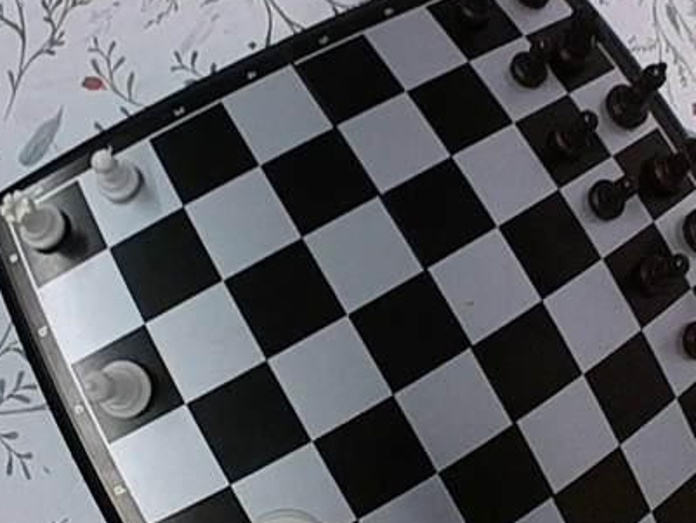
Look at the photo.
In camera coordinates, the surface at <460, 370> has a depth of 8 in.
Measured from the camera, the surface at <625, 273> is 8 in away.
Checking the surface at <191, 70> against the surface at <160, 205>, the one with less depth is the surface at <160, 205>.
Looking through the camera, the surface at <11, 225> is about 8 in away.
